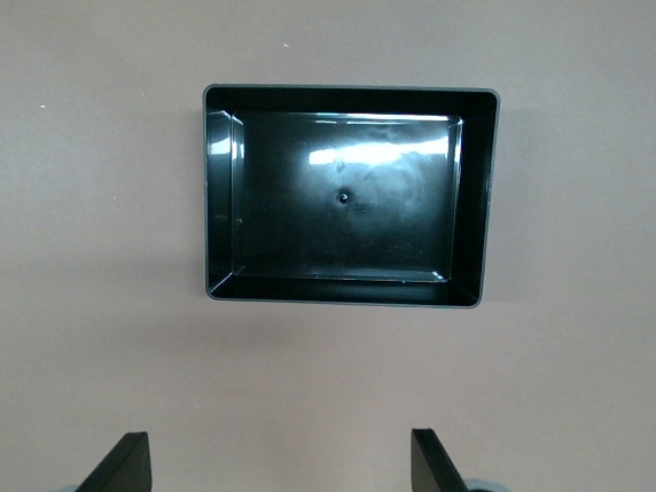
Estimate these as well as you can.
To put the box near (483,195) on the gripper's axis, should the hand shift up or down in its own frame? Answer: Up
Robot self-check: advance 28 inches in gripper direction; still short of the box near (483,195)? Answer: No
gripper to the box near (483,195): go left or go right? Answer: Right
